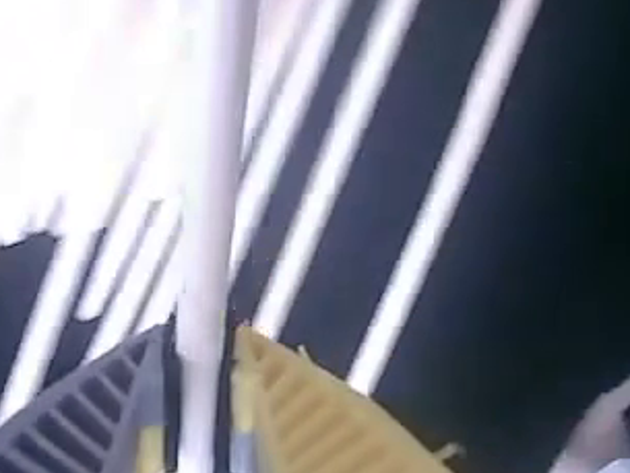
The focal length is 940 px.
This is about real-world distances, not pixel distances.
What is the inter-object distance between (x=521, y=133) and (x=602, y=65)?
0.02 m

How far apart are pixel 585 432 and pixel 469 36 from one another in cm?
9.3

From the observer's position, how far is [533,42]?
0.19 m

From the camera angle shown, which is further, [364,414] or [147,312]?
[147,312]

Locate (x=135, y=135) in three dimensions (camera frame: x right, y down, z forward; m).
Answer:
(-0.039, -0.022, 0.202)

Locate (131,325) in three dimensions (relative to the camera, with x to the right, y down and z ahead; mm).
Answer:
(-43, 21, 218)

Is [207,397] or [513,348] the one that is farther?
[513,348]

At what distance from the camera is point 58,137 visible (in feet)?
0.67

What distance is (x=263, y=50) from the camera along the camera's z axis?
0.634 ft

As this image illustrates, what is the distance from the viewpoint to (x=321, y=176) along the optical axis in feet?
0.66

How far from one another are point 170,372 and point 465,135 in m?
0.10

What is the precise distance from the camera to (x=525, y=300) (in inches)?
8.16

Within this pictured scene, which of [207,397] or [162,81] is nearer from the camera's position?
[207,397]

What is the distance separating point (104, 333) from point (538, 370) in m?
0.10

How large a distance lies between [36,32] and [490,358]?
12.2cm

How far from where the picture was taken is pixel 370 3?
18.8 cm

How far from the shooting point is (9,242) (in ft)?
0.70

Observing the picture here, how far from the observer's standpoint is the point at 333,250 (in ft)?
0.68

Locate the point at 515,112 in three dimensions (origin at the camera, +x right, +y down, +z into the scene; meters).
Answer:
(0.041, -0.025, 0.194)

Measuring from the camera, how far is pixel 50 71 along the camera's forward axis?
0.20 meters

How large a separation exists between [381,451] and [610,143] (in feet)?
0.36
